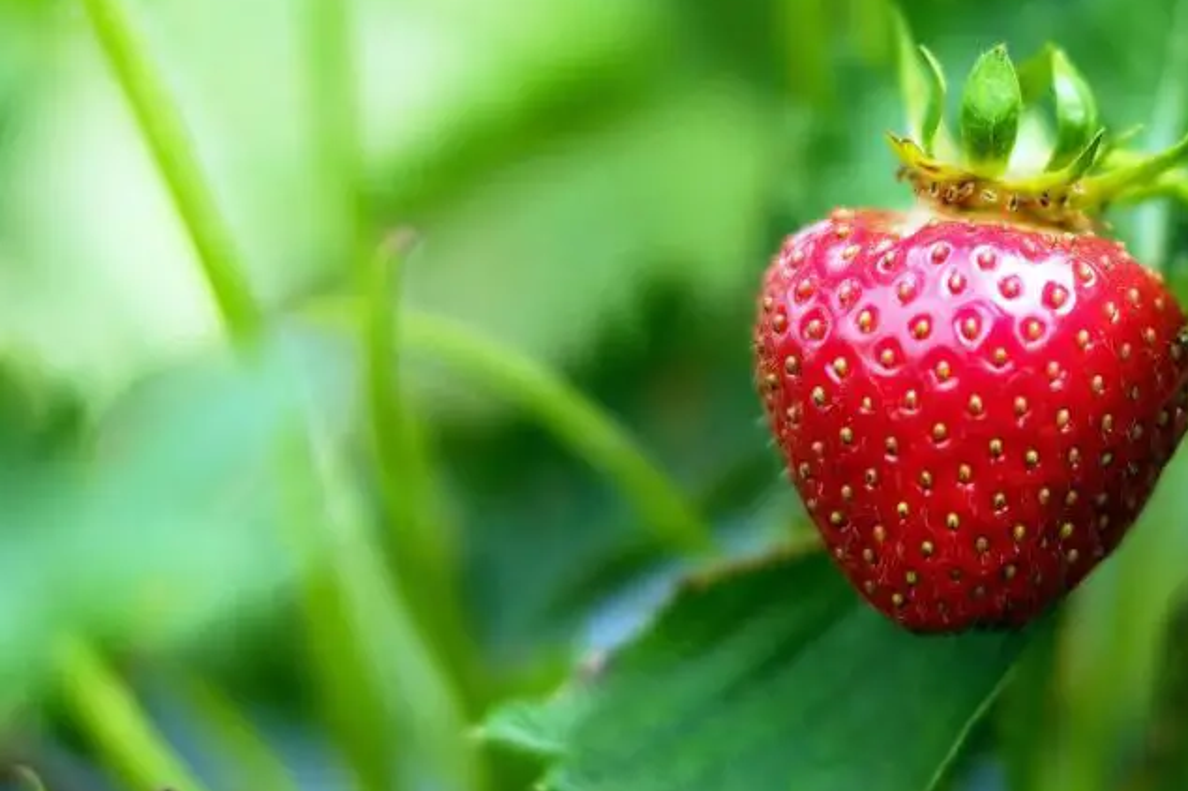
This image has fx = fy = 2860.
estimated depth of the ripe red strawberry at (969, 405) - 7.8 inches
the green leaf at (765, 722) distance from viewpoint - 8.6 inches
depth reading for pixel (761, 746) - 8.5 inches
